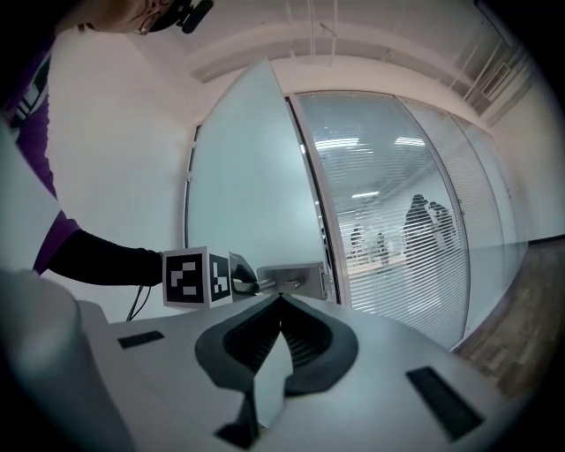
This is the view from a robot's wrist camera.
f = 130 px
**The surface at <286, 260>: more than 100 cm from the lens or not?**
No.

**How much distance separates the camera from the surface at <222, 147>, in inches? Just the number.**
33.9

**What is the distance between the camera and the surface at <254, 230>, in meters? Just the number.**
0.716

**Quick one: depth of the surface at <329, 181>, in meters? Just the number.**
0.687

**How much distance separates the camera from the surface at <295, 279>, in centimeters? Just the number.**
27.6

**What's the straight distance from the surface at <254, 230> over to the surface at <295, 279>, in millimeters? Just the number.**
484

